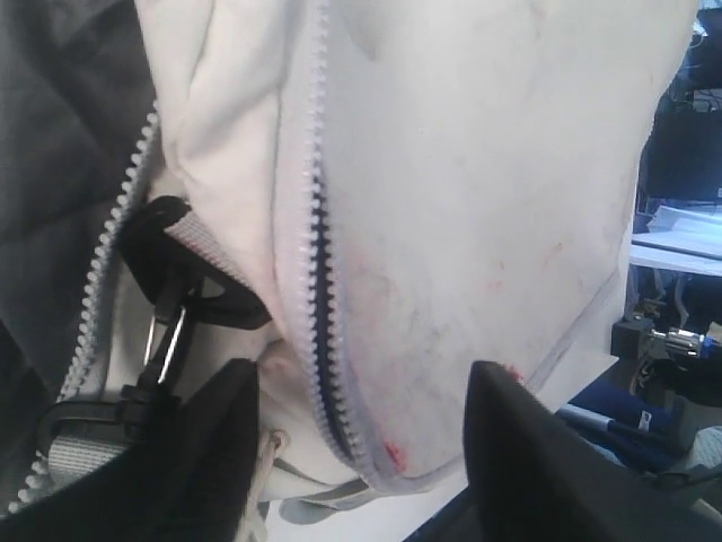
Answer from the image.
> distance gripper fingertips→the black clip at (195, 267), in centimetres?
5.2 cm
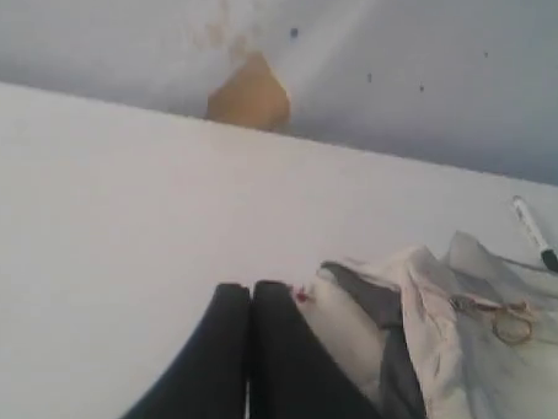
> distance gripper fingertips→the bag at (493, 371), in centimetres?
33.4 cm
